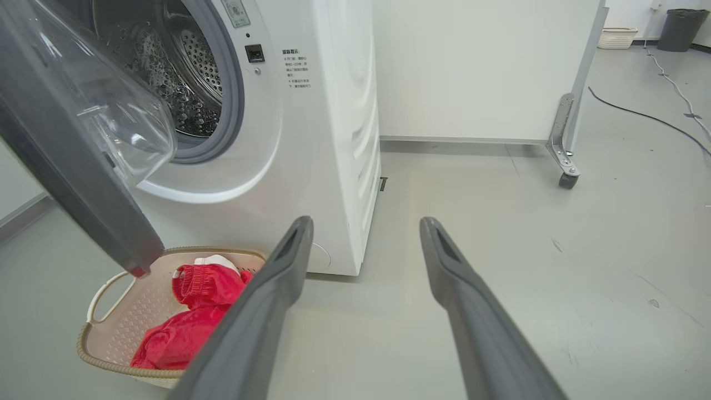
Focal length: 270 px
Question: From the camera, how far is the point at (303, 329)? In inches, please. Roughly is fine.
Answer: 20 in

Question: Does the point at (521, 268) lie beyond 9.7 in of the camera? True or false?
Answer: true

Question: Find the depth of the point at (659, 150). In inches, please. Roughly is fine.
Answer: 35 in

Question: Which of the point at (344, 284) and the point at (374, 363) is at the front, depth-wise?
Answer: the point at (374, 363)

